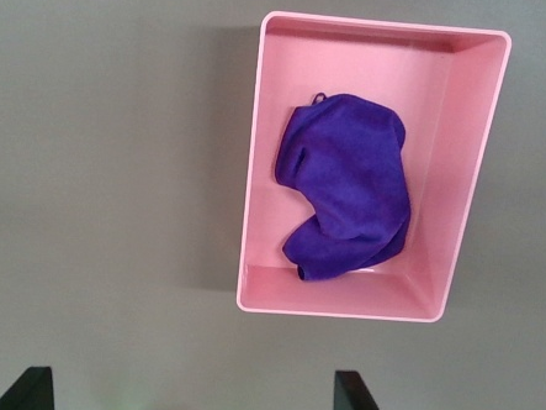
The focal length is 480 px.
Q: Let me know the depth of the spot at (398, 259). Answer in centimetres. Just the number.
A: 66.2
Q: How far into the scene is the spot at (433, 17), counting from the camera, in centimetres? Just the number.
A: 56.2
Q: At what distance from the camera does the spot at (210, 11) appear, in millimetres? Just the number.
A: 535
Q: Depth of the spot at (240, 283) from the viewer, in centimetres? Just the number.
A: 55.2
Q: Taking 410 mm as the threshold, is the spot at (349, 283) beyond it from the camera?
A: Yes
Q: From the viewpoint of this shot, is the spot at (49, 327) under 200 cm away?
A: Yes
